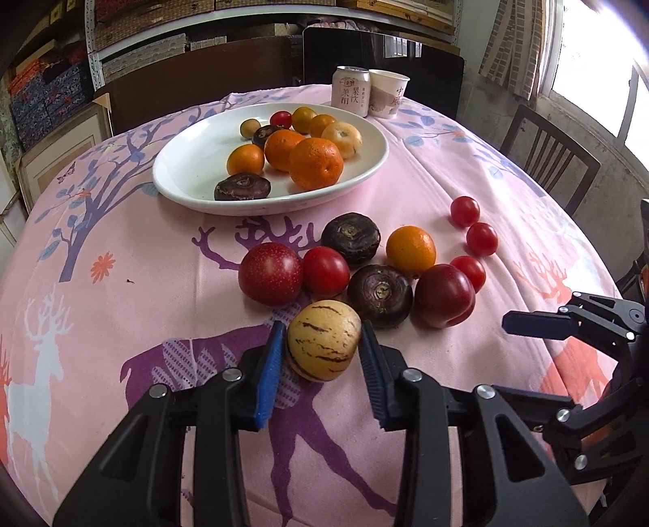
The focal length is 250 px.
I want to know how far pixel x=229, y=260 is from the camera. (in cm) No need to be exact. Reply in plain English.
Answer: The depth is 17cm.
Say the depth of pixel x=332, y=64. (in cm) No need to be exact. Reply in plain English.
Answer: Its depth is about 81cm.
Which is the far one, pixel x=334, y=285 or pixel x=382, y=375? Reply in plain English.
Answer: Pixel x=334, y=285.
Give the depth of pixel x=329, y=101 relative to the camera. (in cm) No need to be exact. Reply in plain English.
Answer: Looks like 42cm.
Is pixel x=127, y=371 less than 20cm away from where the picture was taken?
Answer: yes
